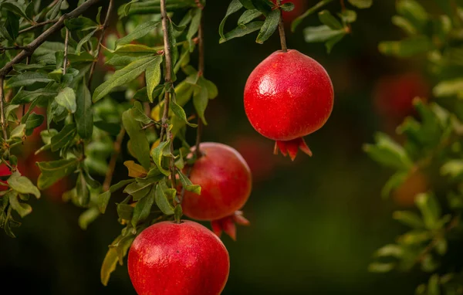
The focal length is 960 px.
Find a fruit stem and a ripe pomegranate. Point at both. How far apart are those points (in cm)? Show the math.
Fruit stem: pixel (201, 73), depth ≈ 92.0 cm
Ripe pomegranate: pixel (288, 100), depth ≈ 80.1 cm
Gap in the image plane ≈ 8.3 cm
Depth gap = 92.0 − 80.1 = 11.9 cm
Straight-line distance = √(gap in the image plane² + depth gap²) = √(8.3² + 11.9²) = 14.5 cm
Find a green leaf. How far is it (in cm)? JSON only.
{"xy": [123, 76], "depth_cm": 79.0}
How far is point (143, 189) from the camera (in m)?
0.78
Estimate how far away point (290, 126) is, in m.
0.81
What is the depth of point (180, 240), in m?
0.78
